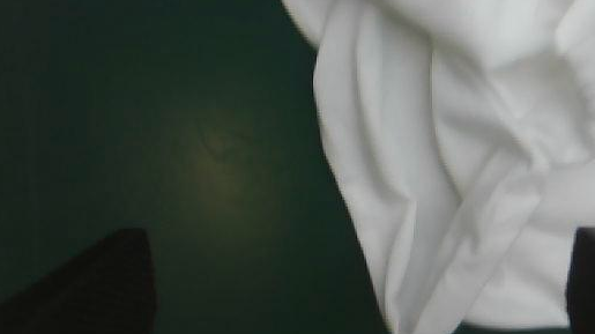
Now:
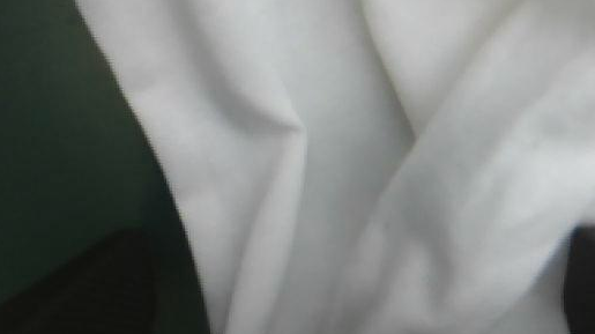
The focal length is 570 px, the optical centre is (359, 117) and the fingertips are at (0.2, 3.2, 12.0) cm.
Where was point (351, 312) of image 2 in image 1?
[441, 266]
